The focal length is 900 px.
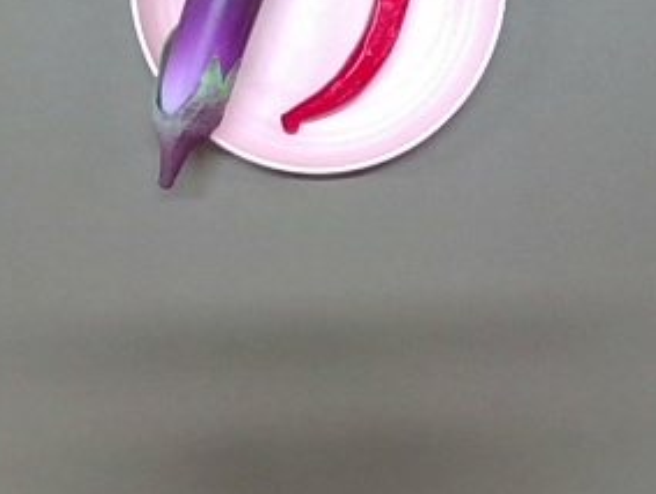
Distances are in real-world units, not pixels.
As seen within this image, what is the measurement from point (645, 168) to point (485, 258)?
101mm

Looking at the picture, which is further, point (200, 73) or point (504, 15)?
point (504, 15)

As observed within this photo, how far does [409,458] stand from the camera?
20.79 inches

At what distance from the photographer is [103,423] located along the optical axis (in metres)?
0.529

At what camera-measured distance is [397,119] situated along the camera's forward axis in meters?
0.491

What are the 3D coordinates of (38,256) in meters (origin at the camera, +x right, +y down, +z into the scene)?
(-0.168, 0.006, 0.517)

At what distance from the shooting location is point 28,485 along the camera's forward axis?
1.754 feet

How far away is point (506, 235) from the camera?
511mm

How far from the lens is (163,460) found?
531 millimetres

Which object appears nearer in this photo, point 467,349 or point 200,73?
point 200,73

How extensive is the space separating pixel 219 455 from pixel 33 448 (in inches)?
4.41

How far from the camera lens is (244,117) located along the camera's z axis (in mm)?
495

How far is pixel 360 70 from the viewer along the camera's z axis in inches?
19.18

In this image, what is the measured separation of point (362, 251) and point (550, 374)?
0.429 feet

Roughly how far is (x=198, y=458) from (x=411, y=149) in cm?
22.0

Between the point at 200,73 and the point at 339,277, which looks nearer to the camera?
the point at 200,73

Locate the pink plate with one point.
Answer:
[314,3]

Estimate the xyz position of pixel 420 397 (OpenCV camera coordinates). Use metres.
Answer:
(0.054, 0.088, 0.524)
